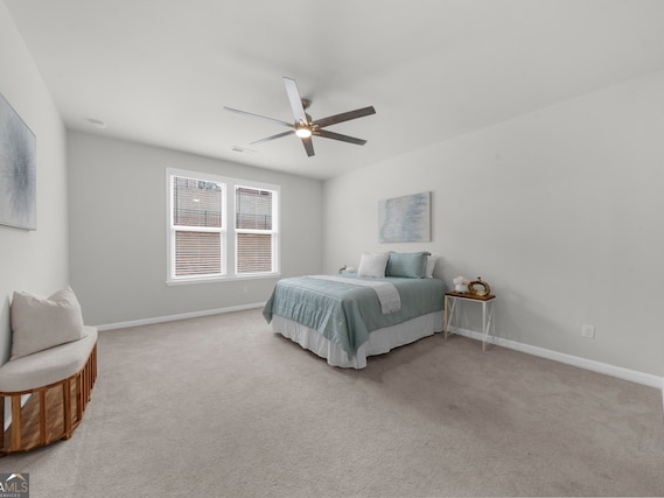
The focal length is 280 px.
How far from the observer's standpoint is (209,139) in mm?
3915

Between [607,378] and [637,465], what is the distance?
4.33 ft

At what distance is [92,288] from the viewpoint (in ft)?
12.4

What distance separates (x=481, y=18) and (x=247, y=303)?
16.4 ft

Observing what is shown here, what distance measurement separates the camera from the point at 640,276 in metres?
2.52

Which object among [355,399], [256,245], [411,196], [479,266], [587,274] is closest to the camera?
[355,399]

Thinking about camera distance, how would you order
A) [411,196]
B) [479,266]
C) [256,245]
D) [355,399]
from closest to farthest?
[355,399] → [479,266] → [411,196] → [256,245]

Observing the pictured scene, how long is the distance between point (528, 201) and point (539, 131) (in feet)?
2.50

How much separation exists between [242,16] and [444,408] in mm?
3088

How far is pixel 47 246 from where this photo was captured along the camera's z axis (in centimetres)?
265

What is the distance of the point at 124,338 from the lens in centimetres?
350

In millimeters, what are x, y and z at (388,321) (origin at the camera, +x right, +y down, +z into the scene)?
(615, 799, 3059)

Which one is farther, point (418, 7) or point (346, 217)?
point (346, 217)

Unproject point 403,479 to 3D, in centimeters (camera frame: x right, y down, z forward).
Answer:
(36, 119, 143)

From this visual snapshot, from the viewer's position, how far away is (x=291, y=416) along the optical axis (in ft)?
6.40

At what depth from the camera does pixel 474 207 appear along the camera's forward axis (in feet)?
12.0

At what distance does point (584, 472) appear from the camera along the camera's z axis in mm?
1489

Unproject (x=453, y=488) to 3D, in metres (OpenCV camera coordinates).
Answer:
(0.60, 1.19, 1.38)

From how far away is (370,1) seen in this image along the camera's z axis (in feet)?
5.63

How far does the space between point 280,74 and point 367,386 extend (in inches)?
111

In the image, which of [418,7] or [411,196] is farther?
[411,196]

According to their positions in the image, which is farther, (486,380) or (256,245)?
(256,245)

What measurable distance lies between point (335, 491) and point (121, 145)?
4.84 metres
